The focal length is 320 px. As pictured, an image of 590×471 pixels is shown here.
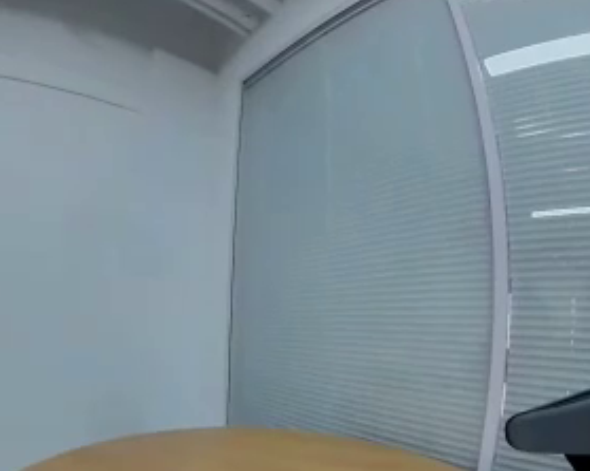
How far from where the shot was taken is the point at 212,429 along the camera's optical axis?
0.79 meters

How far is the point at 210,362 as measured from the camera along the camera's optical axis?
138.7 centimetres

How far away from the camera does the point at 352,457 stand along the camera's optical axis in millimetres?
635

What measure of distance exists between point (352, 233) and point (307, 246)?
19.4 centimetres

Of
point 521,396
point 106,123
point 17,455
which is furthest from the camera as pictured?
point 106,123

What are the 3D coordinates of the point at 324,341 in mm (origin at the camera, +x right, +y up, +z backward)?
(106, -354, -1045)

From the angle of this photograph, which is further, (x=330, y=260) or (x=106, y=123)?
(x=106, y=123)

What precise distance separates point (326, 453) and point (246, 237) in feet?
3.39

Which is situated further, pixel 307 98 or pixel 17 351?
pixel 307 98

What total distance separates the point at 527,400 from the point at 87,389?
1.61 metres

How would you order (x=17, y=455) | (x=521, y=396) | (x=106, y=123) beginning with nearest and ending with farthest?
(x=521, y=396) < (x=17, y=455) < (x=106, y=123)

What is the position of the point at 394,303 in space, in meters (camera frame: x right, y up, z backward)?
(0.297, -0.189, -0.920)

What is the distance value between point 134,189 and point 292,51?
1.04 m

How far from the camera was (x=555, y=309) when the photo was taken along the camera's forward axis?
62.8cm

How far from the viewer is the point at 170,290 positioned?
155.4cm

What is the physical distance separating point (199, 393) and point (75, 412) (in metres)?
0.60

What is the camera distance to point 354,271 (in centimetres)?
104.7

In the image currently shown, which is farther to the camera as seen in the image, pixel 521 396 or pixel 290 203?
pixel 290 203

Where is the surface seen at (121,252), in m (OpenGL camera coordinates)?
(-0.824, -0.044, -1.426)

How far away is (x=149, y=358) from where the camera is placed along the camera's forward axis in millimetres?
1374

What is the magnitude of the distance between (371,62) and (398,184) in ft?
1.83

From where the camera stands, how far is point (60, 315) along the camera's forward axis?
1.14 meters

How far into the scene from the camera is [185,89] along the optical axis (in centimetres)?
193.0
